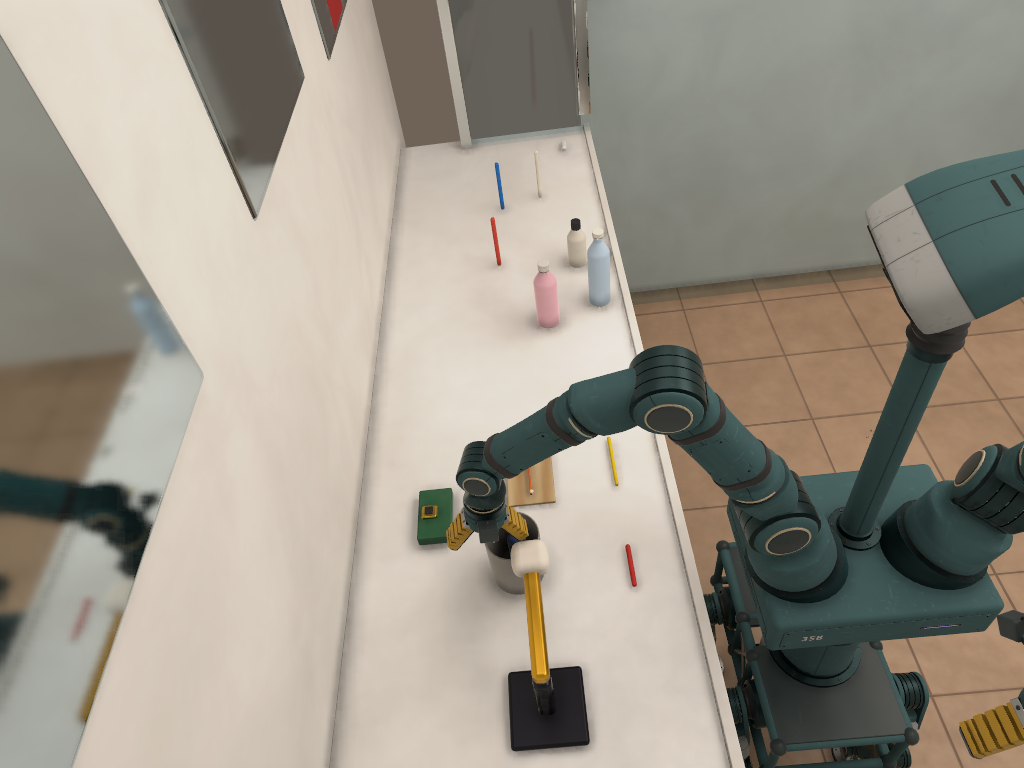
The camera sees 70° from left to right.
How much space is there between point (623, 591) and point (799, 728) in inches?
20.46

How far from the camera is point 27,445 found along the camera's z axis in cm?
59.6

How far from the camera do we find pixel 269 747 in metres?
1.00

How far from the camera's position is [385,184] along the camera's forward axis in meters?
2.27

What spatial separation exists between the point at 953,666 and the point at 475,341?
62.88 inches

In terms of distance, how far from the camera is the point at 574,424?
3.249 ft

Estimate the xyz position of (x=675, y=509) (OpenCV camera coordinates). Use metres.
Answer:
(0.327, 0.251, 1.472)

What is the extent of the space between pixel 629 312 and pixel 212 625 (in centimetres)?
128.9

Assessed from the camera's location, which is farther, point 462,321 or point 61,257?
point 462,321

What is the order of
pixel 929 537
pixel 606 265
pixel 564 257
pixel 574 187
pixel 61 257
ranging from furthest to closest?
pixel 574 187 → pixel 564 257 → pixel 606 265 → pixel 929 537 → pixel 61 257

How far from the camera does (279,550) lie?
3.646 ft

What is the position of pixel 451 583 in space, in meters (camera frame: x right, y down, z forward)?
(-0.117, 0.387, 1.426)

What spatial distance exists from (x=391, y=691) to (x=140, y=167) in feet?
3.07

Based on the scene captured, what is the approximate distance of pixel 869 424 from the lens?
2.63 metres

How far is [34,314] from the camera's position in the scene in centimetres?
62.1

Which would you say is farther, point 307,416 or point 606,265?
point 606,265

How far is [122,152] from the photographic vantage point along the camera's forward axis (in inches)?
31.34

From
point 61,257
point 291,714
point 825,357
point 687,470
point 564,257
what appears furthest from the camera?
point 825,357

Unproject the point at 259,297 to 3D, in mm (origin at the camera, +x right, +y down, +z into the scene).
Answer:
(-392, -134, 1142)

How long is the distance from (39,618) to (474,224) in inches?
71.16

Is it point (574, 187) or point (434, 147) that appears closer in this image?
point (574, 187)

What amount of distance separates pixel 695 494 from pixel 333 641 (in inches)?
60.07

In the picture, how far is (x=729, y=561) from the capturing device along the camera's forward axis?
1.79 metres
